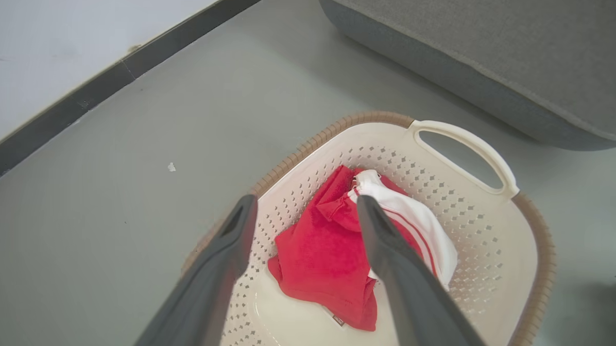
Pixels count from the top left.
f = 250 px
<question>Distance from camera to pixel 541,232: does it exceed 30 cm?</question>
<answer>no</answer>
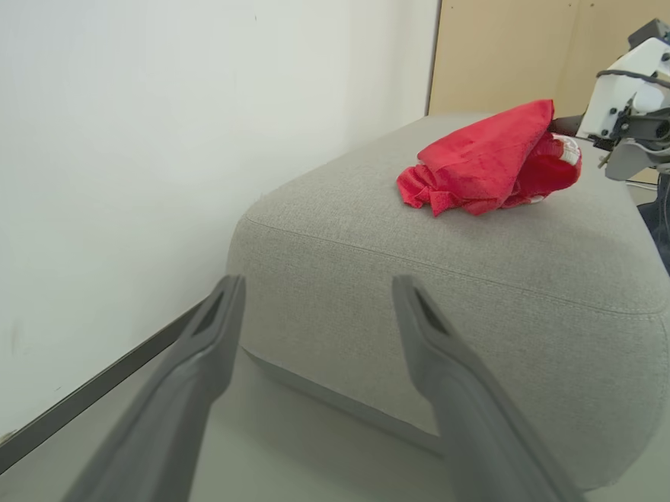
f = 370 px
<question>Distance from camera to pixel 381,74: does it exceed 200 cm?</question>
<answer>no</answer>
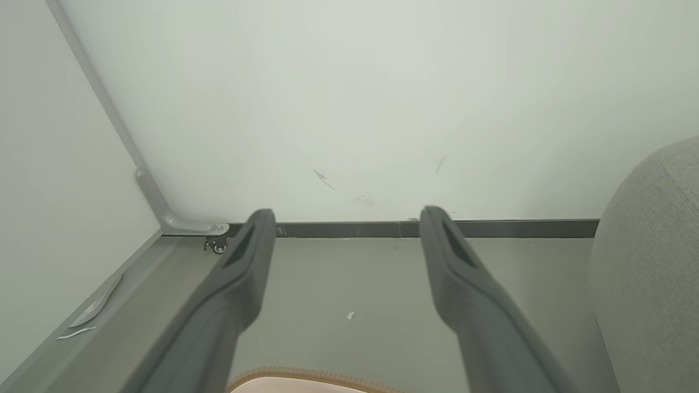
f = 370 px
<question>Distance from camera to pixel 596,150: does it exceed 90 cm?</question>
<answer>no</answer>
